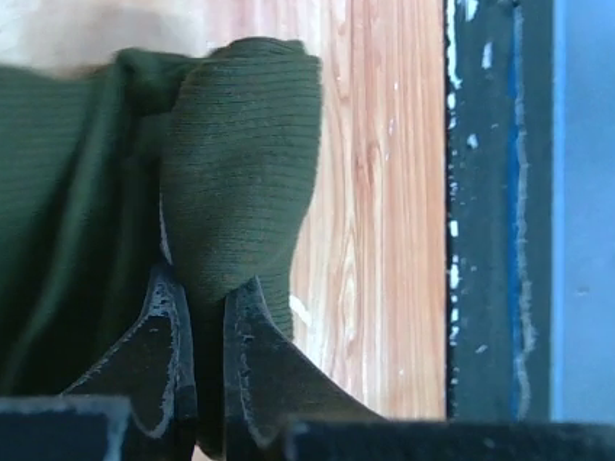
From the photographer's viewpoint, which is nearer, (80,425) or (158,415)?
(80,425)

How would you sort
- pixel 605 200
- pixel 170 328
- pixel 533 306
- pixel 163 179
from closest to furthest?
pixel 170 328
pixel 163 179
pixel 533 306
pixel 605 200

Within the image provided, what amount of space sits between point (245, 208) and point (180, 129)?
20 millimetres

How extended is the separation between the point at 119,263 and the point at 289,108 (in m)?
0.051

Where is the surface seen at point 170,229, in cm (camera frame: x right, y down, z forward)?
(-2.8, 0.0, 12.4)

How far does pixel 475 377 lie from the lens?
0.332 metres

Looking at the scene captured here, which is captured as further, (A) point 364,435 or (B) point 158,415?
(B) point 158,415

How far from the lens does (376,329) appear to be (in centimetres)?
25.7

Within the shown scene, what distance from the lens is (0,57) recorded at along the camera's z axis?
128 millimetres

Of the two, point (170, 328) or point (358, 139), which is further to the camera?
point (358, 139)

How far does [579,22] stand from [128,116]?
34.7 centimetres

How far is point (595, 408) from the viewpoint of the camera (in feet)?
1.597

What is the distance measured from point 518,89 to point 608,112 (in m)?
0.155

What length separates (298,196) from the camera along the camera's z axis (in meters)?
0.131

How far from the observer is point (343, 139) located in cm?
22.8

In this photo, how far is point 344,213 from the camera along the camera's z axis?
23.3cm

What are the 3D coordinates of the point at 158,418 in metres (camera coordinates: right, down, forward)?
(-0.017, 0.021, 0.068)

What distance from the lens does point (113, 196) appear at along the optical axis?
139 mm

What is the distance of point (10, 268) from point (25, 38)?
0.170 feet

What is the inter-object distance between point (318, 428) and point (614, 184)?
50.0 cm

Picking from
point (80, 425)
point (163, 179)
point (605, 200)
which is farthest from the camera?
point (605, 200)

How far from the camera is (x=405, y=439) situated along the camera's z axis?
0.115 ft

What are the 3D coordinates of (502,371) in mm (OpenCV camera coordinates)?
(102, 75, 354)
